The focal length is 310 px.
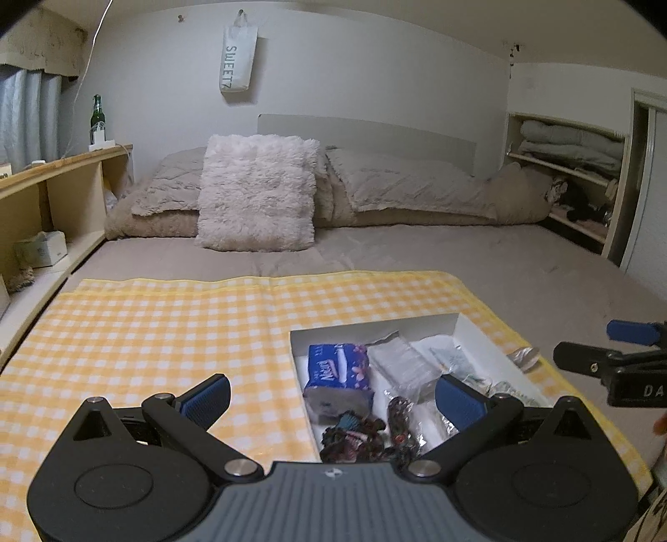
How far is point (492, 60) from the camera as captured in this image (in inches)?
45.60

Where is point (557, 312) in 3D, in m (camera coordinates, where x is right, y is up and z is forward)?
(0.584, -0.018, 0.659)

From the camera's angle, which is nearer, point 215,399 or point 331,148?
point 215,399

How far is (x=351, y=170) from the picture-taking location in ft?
3.60

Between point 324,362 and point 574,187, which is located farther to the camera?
point 574,187

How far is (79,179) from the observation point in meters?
0.72

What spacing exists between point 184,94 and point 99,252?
2.440 feet

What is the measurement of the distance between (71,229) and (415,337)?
1145mm

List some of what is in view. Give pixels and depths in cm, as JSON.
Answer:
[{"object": "blue flowered tissue pack", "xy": [337, 370], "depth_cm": 37.0}, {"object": "yellow checked cloth", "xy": [166, 333], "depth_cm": 50.0}, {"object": "shallow white box", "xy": [375, 329], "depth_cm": 50.9}, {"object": "fluffy white cushion", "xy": [256, 193], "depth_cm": 82.0}, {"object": "crumpled foil scrap", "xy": [522, 356], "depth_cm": 47.7}]

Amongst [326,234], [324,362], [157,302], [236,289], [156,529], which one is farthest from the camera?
[326,234]

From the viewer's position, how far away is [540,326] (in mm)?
605

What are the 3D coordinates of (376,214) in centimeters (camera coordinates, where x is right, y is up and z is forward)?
(15.7, 33.0, 109.2)

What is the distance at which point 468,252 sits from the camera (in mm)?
958

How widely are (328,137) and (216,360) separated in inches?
45.06

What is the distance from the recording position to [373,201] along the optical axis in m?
1.06

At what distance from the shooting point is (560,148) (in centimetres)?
111.5

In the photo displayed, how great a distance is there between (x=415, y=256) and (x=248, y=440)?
71.8 centimetres

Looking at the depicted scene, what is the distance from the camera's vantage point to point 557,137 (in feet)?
3.68
